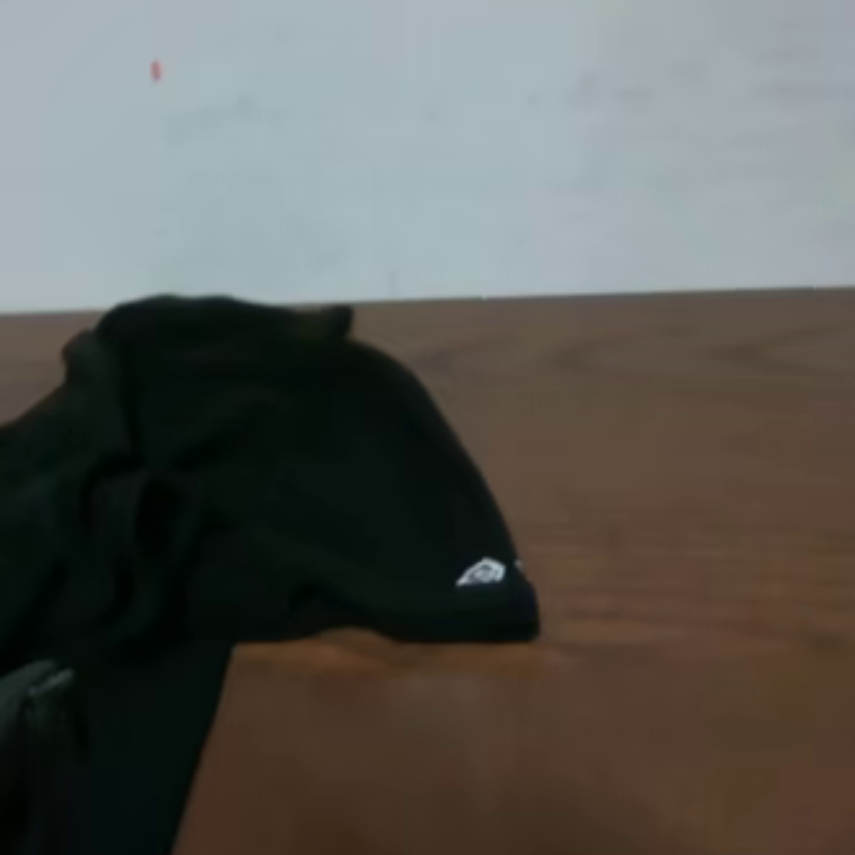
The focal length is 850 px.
- Would moving the gripper 100 mm in its pointing direction leave it still before the black garment at x=231, y=496? True or false?
- true
- You're trying to reach the black garment at x=231, y=496. Move left or right?
- left
